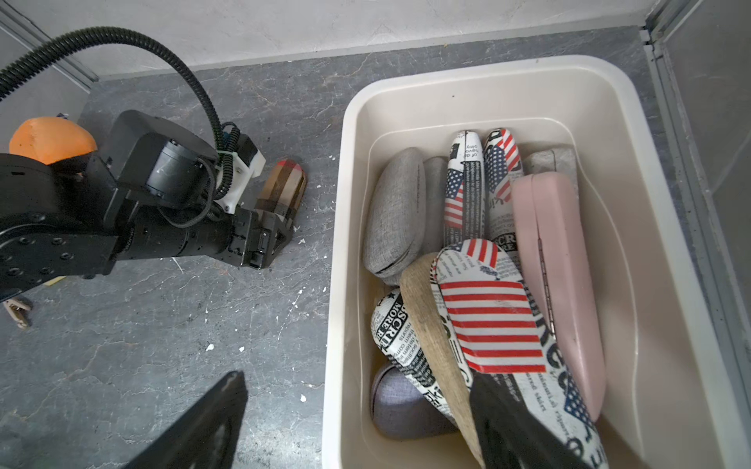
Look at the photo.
Measured at the fingertips, my distance to the pink case seen at (543,196) is 17 centimetres.
